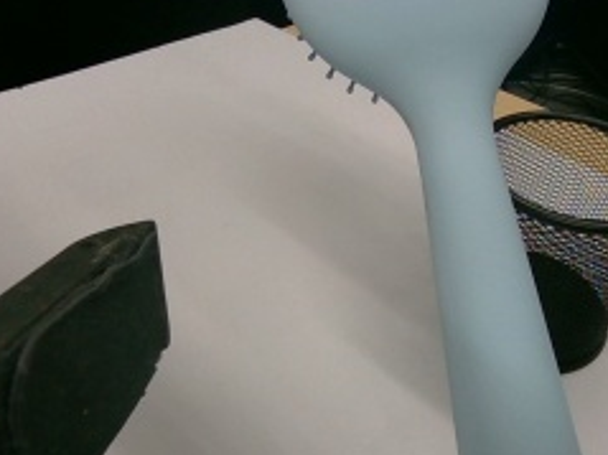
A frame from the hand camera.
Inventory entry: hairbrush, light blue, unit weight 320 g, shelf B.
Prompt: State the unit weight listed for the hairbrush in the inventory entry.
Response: The listed unit weight is 320 g.

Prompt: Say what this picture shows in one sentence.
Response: A close-up view shows a light blue hairbrush above a white surface, with a black mesh container behind it and a dark wedge-shaped object at the lower left.

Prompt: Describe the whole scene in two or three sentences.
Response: A pale blue hairbrush with a smooth handle fills the right side of the view, with a few bristles showing along its edge. Behind it, on the right, is a round black mesh container, and a dark, worn wedge-shaped object juts in from the lower left. A plain white surface lies beneath, with a dark background at the top.

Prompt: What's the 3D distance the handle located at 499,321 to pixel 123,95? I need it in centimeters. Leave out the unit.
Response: 41.6

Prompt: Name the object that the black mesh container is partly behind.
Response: the pale blue hairbrush

